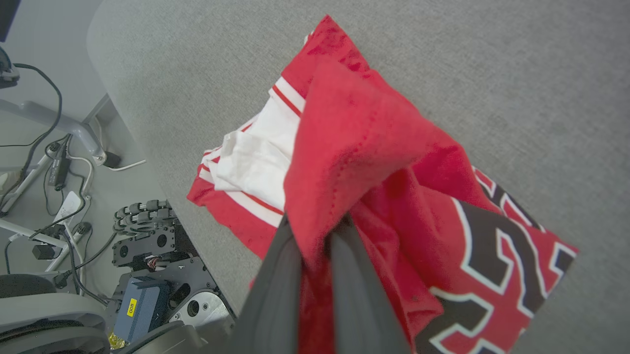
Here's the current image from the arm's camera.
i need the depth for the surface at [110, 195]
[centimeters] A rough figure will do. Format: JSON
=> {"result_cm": 86}
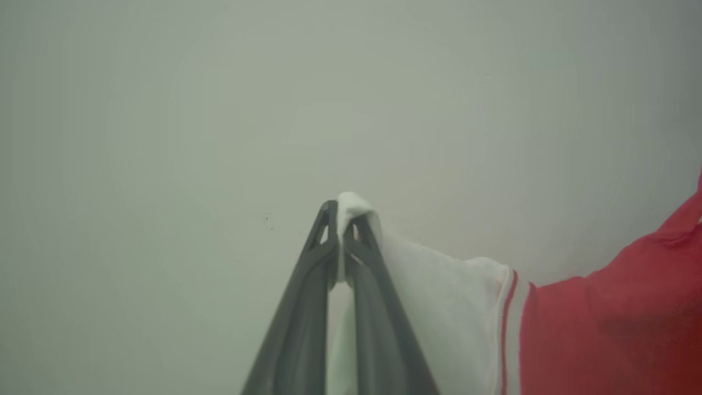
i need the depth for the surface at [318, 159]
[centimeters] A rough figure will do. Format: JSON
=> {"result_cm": 35}
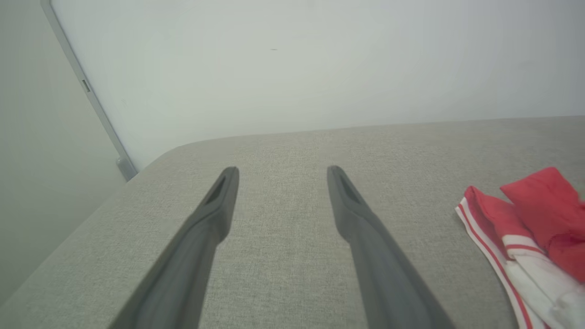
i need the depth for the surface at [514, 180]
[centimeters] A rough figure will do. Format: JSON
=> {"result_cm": 27}
